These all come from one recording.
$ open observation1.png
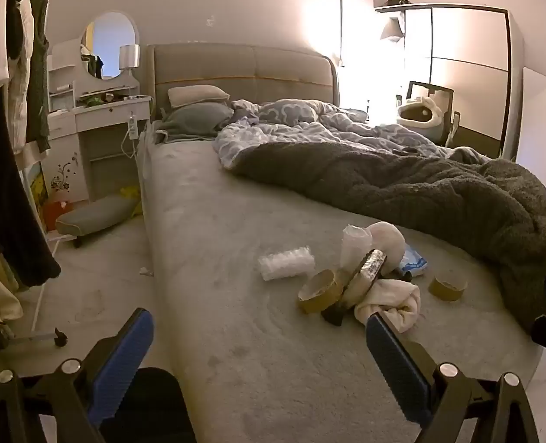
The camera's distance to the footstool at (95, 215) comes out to 45.3 in.
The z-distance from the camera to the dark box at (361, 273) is 9.6 in.
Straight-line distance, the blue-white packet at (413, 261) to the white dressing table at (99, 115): 65.8 in.
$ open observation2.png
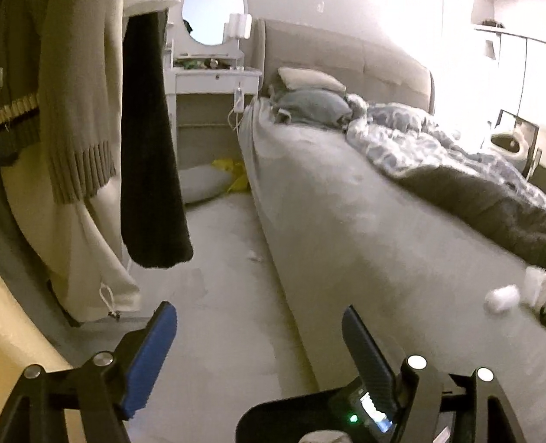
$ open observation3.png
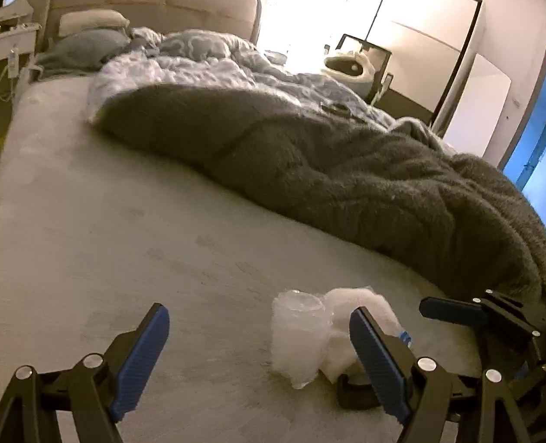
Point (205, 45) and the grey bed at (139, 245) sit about 49.2 in from each other.
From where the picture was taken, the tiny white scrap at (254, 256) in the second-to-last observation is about 39.4 in away.
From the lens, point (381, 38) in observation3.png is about 63.0 in away.
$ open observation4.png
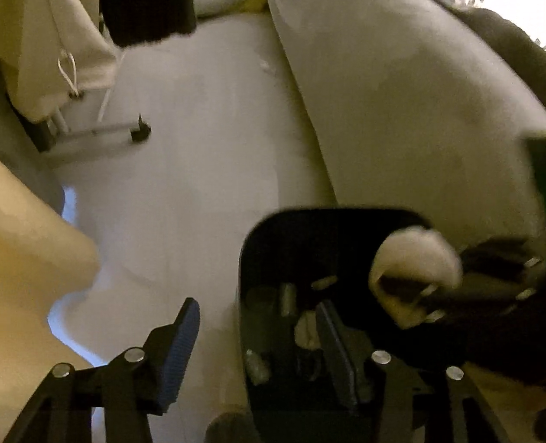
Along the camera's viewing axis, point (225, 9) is 34.7 in out.
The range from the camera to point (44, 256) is 11.7 in.
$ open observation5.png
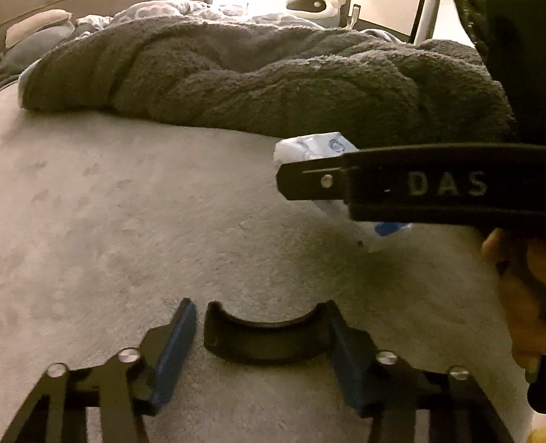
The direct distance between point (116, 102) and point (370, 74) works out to 10.1 in.
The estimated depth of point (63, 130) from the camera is 8.7 in.
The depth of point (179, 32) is 8.7 in.
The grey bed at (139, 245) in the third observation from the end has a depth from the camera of 8.5 in.
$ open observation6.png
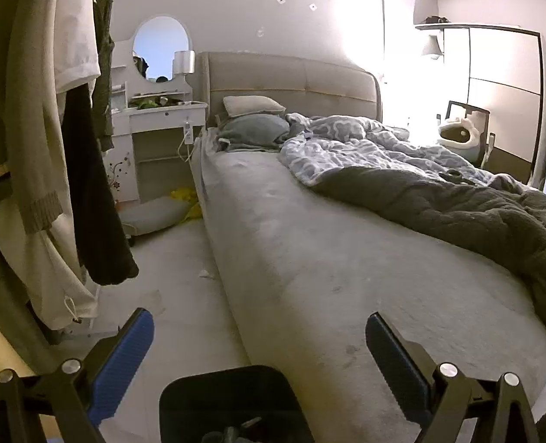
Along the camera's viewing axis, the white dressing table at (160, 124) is 57.2 in out.
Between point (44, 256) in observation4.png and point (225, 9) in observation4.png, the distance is 45.7 in.
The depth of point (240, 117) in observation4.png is 25.1 in.
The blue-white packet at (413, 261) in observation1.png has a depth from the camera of 13.1 in.
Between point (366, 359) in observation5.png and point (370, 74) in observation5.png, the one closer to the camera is point (366, 359) in observation5.png.
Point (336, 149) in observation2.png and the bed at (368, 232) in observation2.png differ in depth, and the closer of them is the bed at (368, 232) in observation2.png.
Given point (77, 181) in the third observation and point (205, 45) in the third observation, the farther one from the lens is point (205, 45) in the third observation.
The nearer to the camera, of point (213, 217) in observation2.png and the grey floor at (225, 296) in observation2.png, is the grey floor at (225, 296) in observation2.png.
